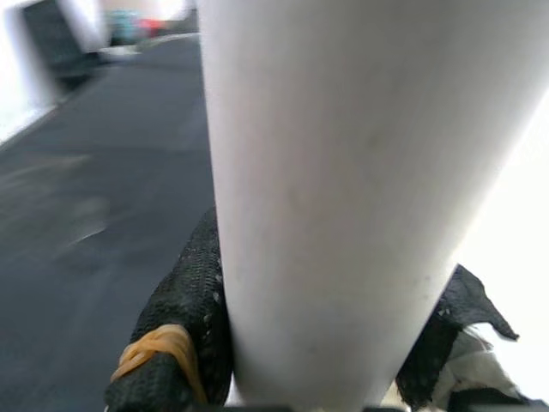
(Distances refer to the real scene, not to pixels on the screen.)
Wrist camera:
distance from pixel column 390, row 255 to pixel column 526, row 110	0.03 m.
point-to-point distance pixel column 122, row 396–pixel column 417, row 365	0.05 m.
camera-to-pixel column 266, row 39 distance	0.04 m.
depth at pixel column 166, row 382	0.06 m.
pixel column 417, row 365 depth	0.06 m.
